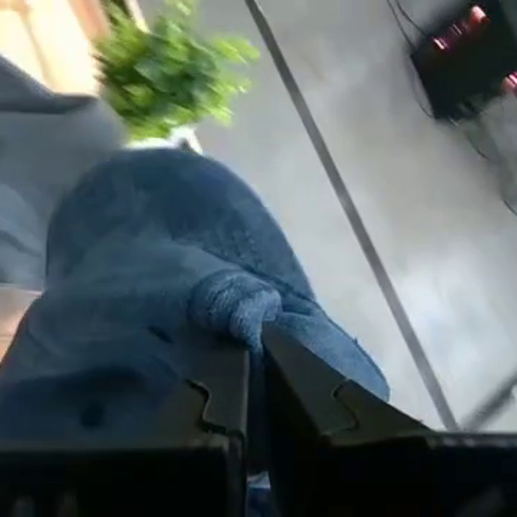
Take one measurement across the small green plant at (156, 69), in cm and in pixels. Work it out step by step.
Physical size ≈ 10.2 cm
Edges: (101, 70), (230, 68)
Apparent size = √((230 − 101)² + (70 − 68)²) = 129 px
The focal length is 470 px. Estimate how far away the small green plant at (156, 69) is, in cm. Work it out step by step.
Distance = focal length × physical size / apparent size = 470 × 10.2 / 129 = 37.2 cm
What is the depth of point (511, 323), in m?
2.28
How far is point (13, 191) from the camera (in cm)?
38.8
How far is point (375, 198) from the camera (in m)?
2.06
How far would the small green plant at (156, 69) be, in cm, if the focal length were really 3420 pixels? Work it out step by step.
Distance = focal length × physical size / apparent size = 3420 × 10.2 / 129 = 270.4 cm
